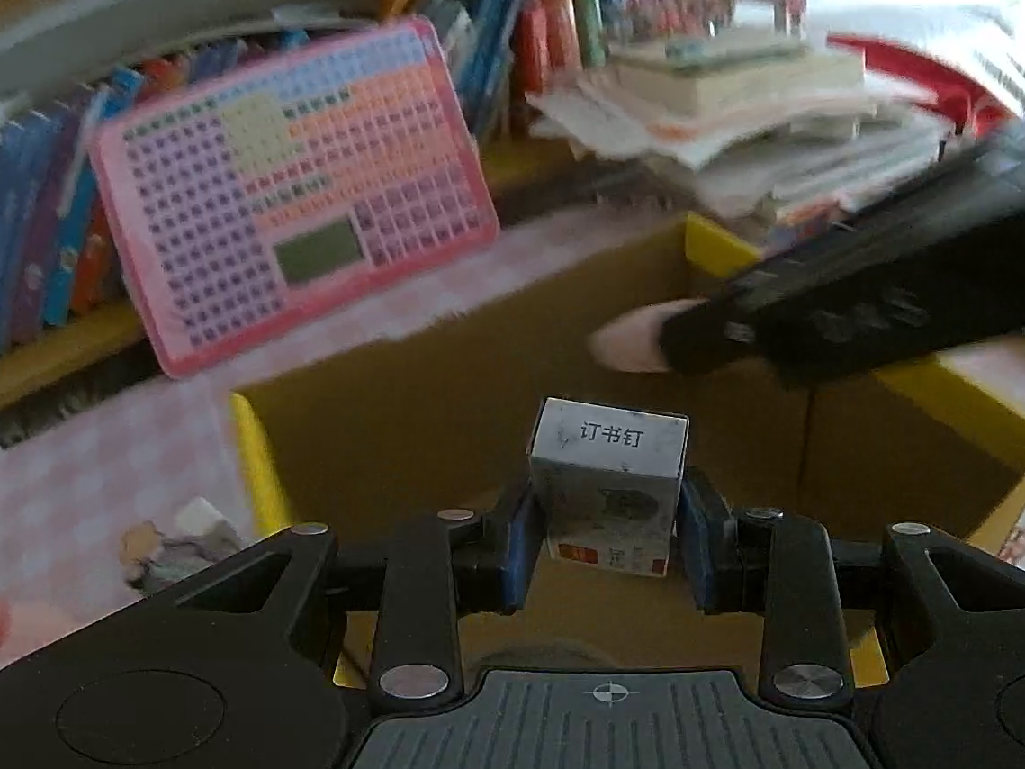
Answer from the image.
The horizontal direction the open yellow cardboard box at pixel (450, 413) must move in the image to reach the small grey staple box at pixel (609, 483) is right.
Pushing the small grey staple box at pixel (609, 483) to the open yellow cardboard box at pixel (450, 413) moves it, in depth from the camera, farther
